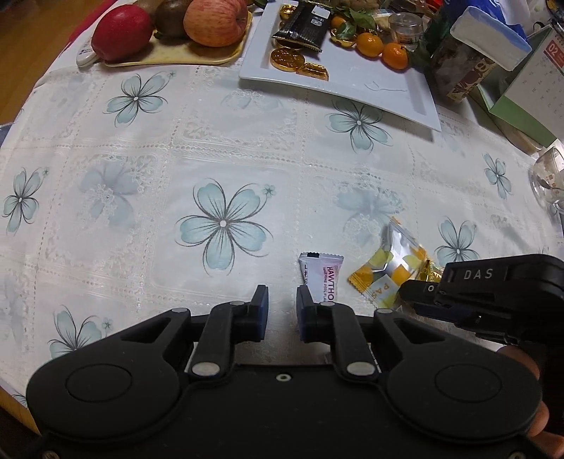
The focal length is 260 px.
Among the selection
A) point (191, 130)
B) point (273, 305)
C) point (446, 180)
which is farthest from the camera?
point (446, 180)

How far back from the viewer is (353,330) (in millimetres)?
82

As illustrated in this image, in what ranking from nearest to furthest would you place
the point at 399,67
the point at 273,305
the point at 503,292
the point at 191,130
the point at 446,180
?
the point at 503,292 < the point at 273,305 < the point at 191,130 < the point at 446,180 < the point at 399,67

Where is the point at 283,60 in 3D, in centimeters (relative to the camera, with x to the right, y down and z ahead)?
(-0.1, -19.7, 26.1)

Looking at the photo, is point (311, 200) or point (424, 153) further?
point (424, 153)

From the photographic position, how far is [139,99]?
23.1 centimetres

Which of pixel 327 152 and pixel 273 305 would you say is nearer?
pixel 273 305

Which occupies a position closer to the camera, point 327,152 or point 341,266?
point 341,266

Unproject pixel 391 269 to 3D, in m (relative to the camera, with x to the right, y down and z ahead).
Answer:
(0.090, 0.033, 0.208)

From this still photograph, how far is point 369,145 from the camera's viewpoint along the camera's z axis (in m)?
0.258

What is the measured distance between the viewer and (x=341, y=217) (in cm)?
23.2

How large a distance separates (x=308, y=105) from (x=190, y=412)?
0.280m

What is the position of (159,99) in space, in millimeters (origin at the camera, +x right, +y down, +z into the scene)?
(-135, -141, 234)

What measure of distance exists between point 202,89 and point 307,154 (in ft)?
0.442

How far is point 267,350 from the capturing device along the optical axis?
0.193 meters

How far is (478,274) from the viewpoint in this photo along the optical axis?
0.116 metres

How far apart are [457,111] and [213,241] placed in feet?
1.297

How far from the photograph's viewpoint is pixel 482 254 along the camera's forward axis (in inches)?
10.01

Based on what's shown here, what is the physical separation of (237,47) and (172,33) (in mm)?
88

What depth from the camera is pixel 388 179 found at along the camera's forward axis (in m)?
0.253

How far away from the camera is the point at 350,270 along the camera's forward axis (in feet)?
0.724

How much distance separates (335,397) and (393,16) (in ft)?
1.437

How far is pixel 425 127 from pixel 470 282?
0.246 m
